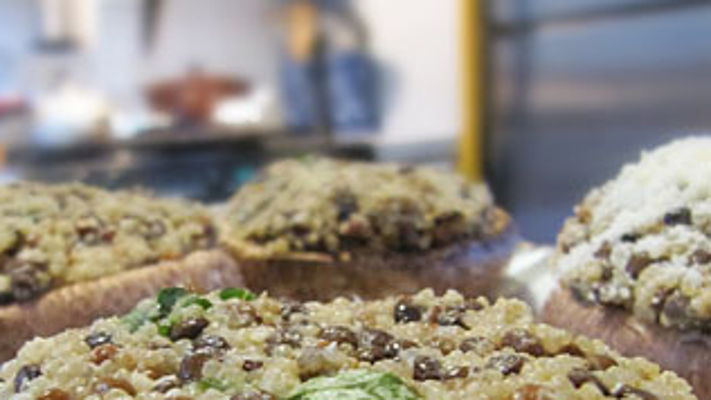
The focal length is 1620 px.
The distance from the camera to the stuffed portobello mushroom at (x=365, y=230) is 43 cm.
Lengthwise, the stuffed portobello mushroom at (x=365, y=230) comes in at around 8 cm.
